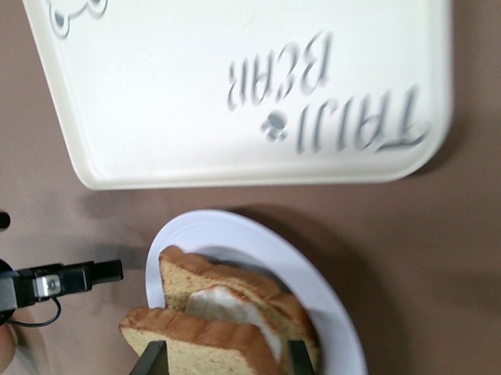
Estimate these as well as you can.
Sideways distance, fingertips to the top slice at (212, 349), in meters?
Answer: Left: 0.014 m
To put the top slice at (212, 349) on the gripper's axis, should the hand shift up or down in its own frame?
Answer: Down
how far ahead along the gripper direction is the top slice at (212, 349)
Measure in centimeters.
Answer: 7.6 cm
